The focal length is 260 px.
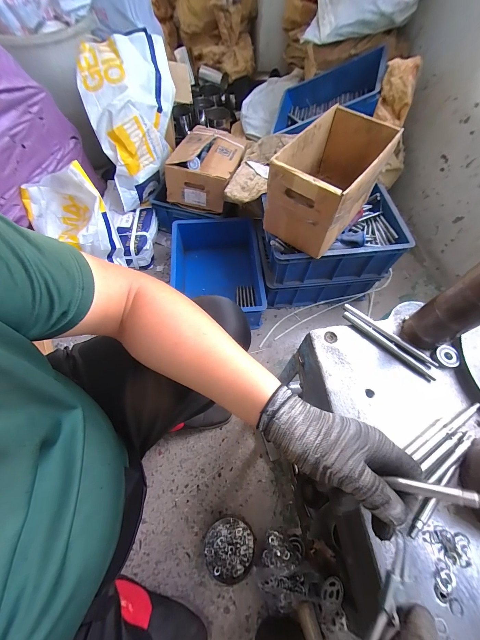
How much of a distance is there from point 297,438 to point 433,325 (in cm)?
29.4

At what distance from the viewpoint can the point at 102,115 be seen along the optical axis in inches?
32.61

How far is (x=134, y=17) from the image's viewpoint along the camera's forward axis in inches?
40.00

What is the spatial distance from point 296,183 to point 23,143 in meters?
0.785

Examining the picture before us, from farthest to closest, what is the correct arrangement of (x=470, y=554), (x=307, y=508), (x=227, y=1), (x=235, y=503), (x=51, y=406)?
1. (x=227, y=1)
2. (x=235, y=503)
3. (x=307, y=508)
4. (x=470, y=554)
5. (x=51, y=406)

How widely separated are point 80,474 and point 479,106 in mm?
1352

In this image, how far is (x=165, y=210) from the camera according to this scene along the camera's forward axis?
3.318 ft

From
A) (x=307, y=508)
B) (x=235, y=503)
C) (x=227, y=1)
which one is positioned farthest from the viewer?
(x=227, y=1)

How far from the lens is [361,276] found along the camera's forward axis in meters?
0.844

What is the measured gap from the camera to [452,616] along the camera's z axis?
29.2cm

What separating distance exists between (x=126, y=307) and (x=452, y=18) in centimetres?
140.5

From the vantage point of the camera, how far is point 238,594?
621 mm

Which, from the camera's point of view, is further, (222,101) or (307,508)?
(222,101)

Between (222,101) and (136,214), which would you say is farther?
(222,101)

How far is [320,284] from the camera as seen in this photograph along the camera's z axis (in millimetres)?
855

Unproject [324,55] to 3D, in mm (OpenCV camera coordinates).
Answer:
(326, -1018, 1015)

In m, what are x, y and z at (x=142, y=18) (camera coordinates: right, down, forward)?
(-0.374, -1.159, 1.013)

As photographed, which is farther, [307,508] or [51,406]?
[307,508]

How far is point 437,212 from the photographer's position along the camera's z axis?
3.405 feet

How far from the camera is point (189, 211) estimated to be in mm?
991

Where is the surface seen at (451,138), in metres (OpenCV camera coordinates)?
(0.746, -0.641, 0.930)

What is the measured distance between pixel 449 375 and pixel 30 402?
0.548m

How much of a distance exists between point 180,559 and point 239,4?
2.070 m
